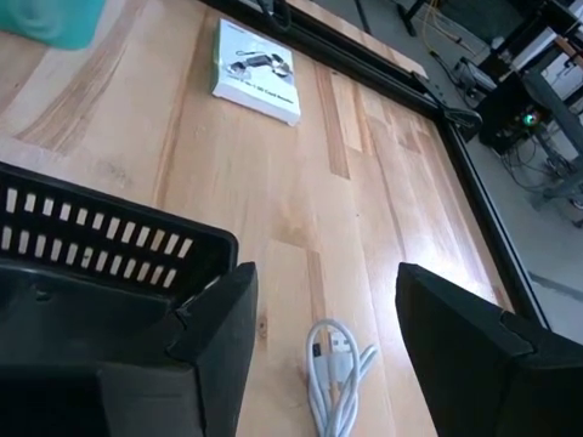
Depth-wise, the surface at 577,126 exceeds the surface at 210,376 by 276.2 centimeters.
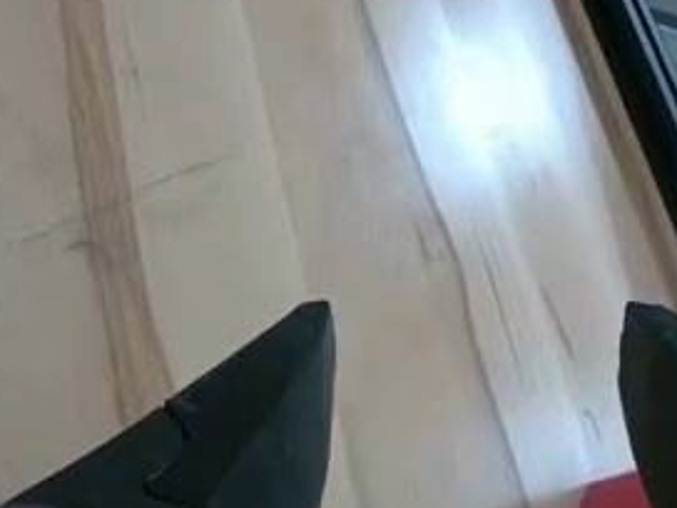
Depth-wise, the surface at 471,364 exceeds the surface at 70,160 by 4.2 centimeters.
